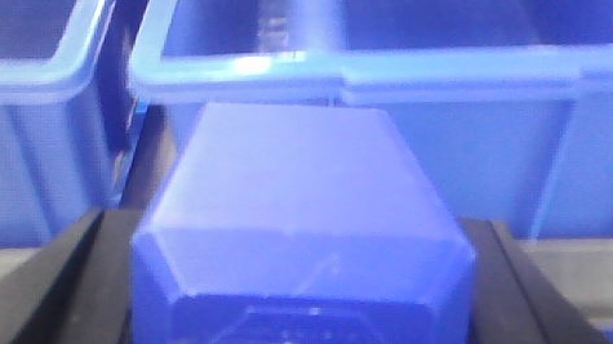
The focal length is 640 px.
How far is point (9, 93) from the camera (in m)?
0.35
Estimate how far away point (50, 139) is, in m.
0.38
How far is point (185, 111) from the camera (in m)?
0.35
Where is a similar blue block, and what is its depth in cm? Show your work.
Location: (303, 264)
Edge pixels: (133, 281), (471, 281)
Size in the image = 471 - 133 = 338 px
Real size ≈ 4.2 cm
Distance = focal length × real size / size in the image = 640 × 4.2 / 338 = 8.0 cm
